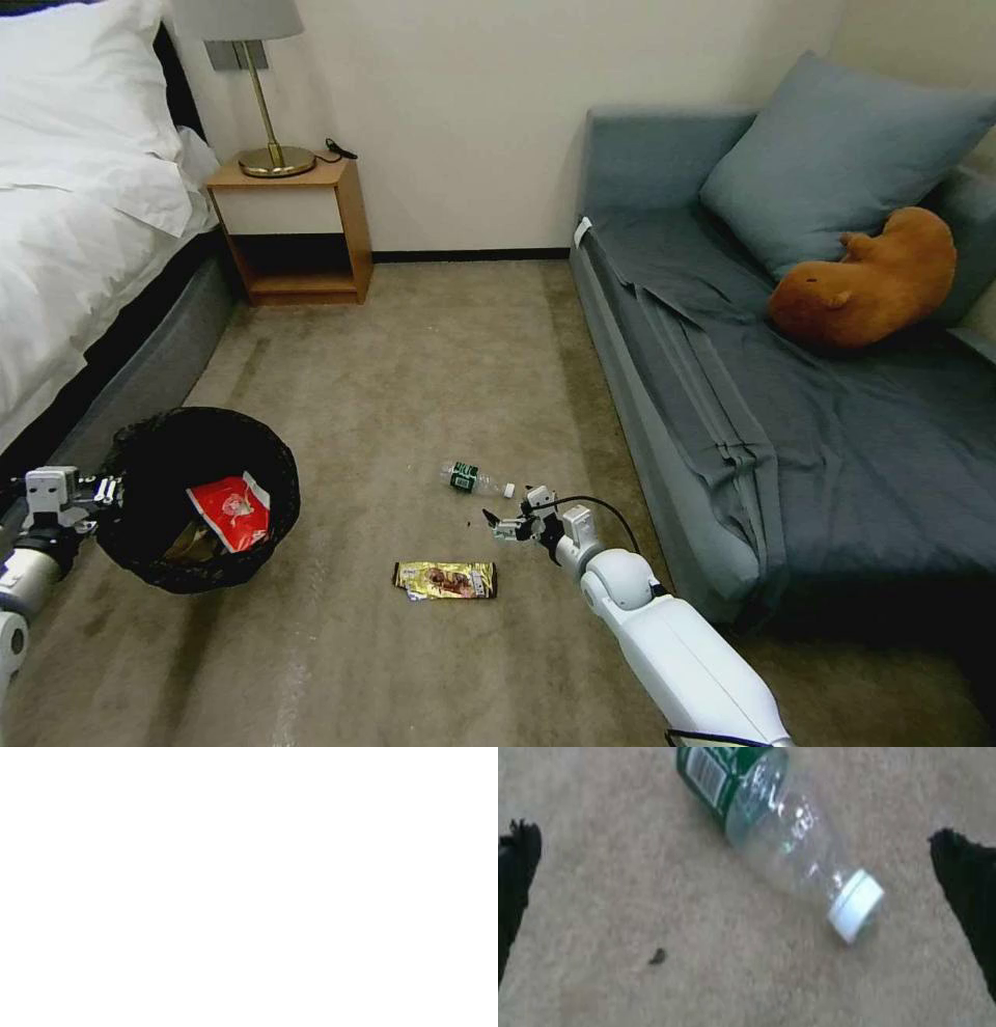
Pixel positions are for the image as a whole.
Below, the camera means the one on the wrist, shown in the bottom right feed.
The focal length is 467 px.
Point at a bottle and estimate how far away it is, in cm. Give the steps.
Location: (761, 796)
Edges: (728, 841), (799, 788)
Apparent span = sqrt((799 - 728)^2 + (841 - 788)^2) = 89 px
Physical span ≈ 5.4 cm
Depth = focal length * physical span / apparent span = 467 * 5.4 / 89 = 28.3 cm
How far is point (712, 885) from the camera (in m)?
0.318
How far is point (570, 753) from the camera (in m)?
0.393
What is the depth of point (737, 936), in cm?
29.7
